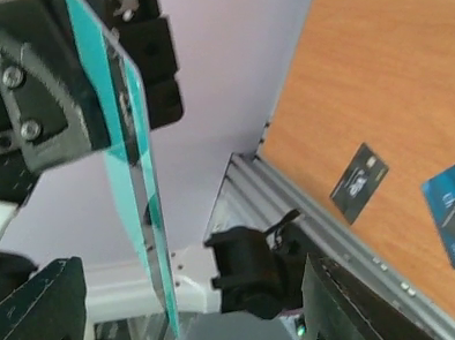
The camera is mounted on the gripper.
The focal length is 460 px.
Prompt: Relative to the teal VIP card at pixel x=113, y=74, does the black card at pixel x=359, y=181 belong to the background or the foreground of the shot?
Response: the background

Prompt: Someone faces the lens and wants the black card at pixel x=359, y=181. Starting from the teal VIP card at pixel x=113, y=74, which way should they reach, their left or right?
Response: left

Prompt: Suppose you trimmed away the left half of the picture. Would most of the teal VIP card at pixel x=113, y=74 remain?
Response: no

